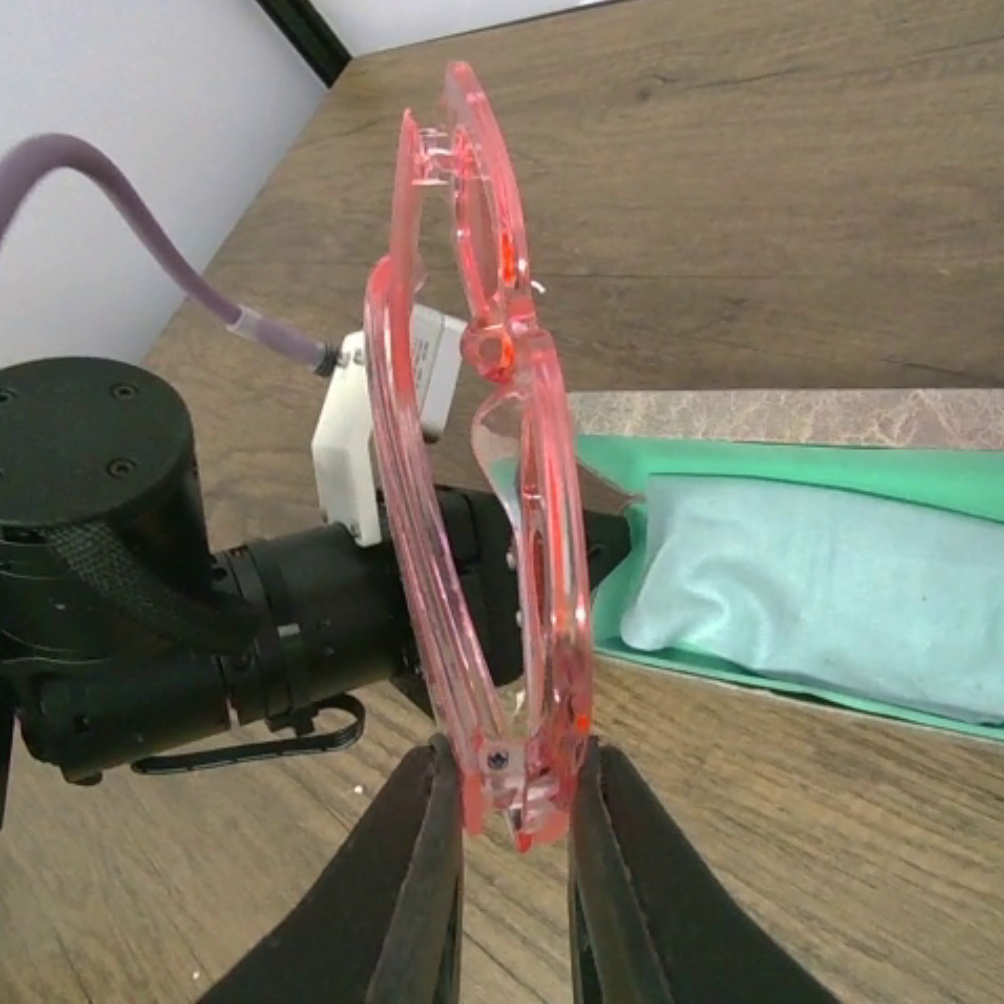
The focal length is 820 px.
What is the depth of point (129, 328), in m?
0.737
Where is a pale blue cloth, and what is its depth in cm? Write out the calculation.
Pixel: (895, 603)
Opposite edges: (814, 686), (853, 494)
Size in the image = √((853 - 814)² + (686 - 494)²) = 196 px
True size ≈ 6.4 cm
Depth = focal length · true size / size in the image = 820 · 6.4 / 196 = 26.8 cm
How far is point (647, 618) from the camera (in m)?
0.302
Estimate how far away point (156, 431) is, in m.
0.191
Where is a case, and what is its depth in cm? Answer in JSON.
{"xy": [1002, 456], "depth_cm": 20.0}
